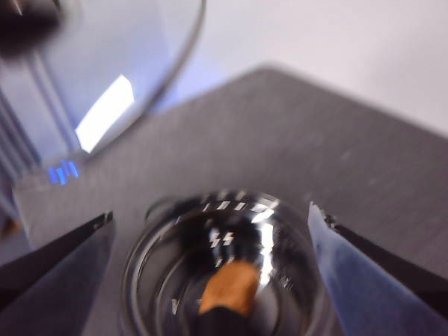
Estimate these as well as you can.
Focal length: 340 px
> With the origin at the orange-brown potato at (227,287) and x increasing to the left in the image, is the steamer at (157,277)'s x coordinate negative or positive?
positive
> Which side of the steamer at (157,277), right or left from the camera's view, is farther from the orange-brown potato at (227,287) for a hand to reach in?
left
